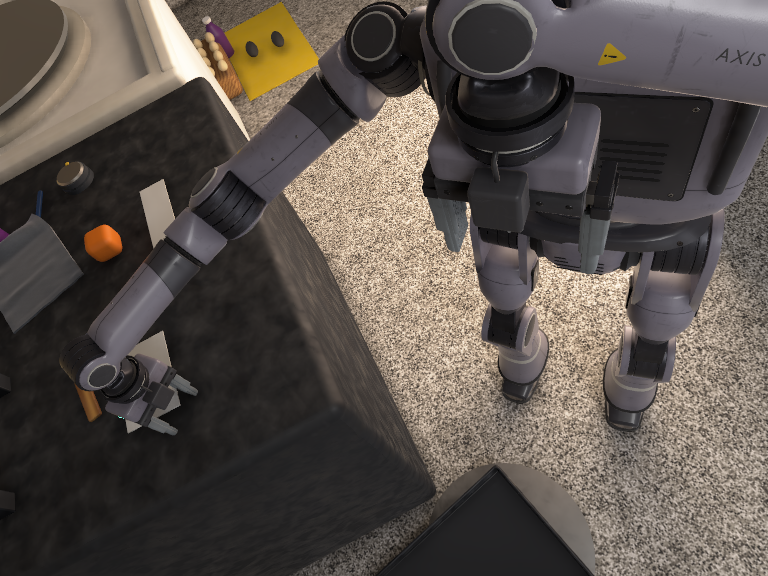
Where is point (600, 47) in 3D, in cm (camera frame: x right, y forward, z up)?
(9.2, 23.4, 10.3)

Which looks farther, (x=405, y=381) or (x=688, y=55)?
(x=405, y=381)

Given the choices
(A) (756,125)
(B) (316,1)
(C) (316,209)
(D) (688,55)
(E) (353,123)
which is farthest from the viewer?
(B) (316,1)

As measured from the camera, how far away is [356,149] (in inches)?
92.25

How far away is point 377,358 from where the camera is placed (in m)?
1.844

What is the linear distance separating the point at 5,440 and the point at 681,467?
5.133ft

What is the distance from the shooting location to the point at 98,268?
3.798ft

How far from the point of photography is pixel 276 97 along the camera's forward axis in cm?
265.5

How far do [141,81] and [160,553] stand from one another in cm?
109.8

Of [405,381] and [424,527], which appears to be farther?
[405,381]

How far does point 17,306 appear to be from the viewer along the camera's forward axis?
116.1cm

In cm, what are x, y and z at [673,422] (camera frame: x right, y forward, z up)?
(80.0, 151.3, -37.2)

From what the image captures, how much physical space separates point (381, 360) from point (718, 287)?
1.065 metres

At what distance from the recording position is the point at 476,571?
1431 millimetres

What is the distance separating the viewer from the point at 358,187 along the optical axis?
223.6 centimetres

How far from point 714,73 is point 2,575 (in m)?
1.132

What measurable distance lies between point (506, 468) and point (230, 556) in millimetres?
777

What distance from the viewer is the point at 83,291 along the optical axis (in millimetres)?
1136

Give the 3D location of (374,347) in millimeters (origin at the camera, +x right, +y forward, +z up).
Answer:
(-32, 1866, -203)

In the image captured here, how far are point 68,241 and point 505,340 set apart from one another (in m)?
1.011

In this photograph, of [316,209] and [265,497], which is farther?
[316,209]

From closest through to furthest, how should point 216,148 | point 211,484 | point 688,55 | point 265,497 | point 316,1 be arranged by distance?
point 688,55 → point 211,484 → point 265,497 → point 216,148 → point 316,1

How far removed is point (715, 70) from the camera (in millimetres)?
233
